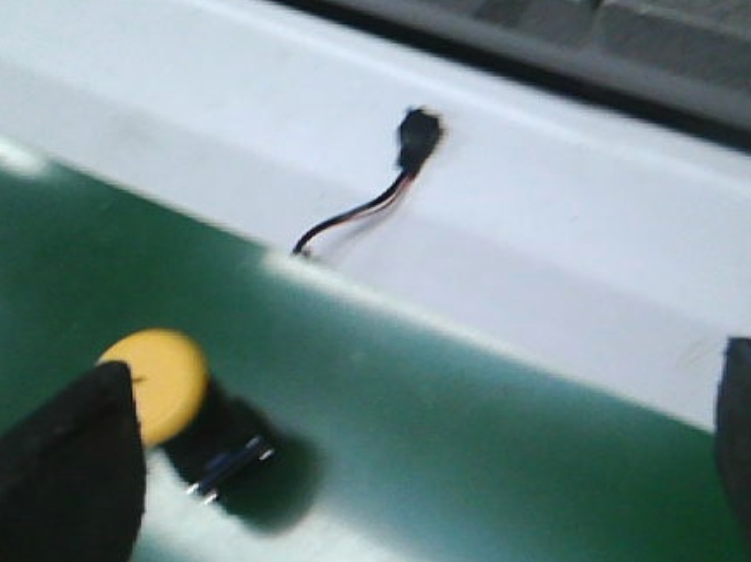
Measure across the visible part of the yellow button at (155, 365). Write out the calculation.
True size ≈ 3.6 cm
Edges: (136, 332), (189, 424)
Size in the image = √((189 - 136)² + (424 - 332)²) = 106 px
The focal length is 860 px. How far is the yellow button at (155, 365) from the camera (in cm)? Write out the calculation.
Distance from the camera = focal length · true size / size in the image = 860 · 3.6 / 106 = 29.2 cm
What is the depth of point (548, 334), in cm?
40.3
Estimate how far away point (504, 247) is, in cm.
43.2
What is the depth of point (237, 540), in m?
0.307
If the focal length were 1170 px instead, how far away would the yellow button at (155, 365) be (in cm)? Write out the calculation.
Distance from the camera = focal length · true size / size in the image = 1170 · 3.6 / 106 = 39.7 cm
